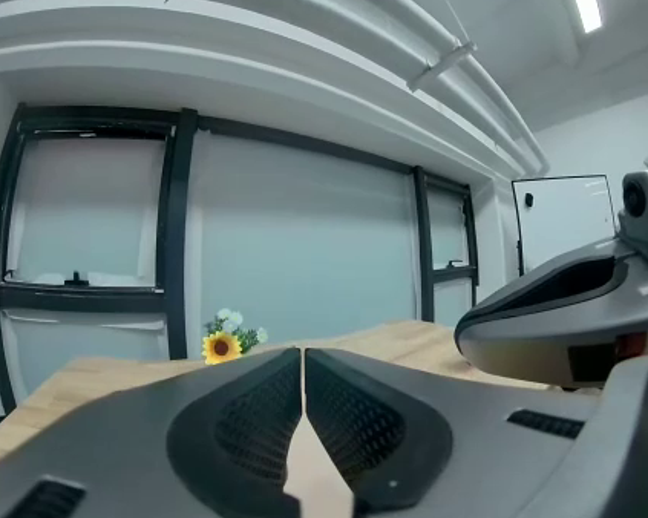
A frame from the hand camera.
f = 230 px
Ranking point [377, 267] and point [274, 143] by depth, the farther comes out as point [377, 267].
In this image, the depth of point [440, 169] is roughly 176cm.
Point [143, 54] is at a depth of 53cm.
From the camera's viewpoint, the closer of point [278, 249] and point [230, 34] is point [230, 34].
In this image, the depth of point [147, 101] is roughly 73cm.
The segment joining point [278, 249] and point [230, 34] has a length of 105cm.
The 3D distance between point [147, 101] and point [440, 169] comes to 207cm.
